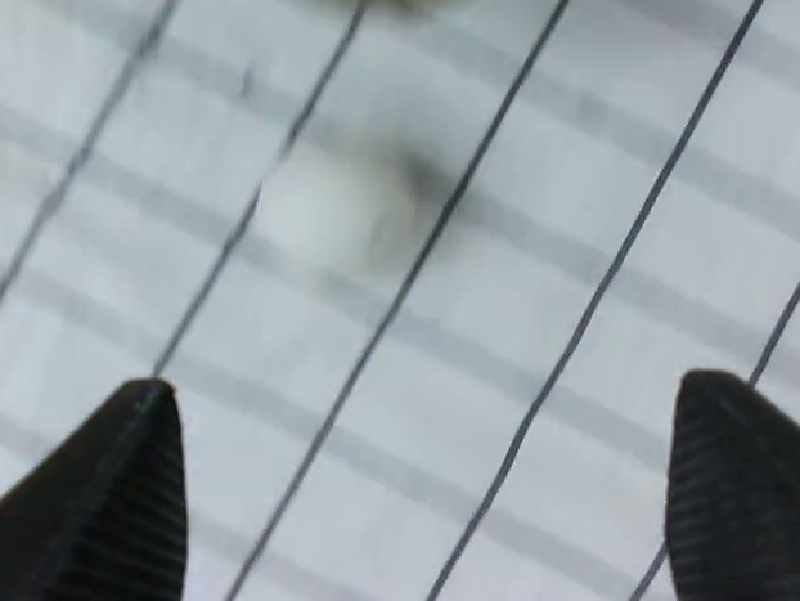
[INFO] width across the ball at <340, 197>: 4.4 centimetres
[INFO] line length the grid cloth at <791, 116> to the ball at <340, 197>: 13.1 centimetres
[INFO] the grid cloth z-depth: 33.1 centimetres
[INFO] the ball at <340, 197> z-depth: 31.0 centimetres
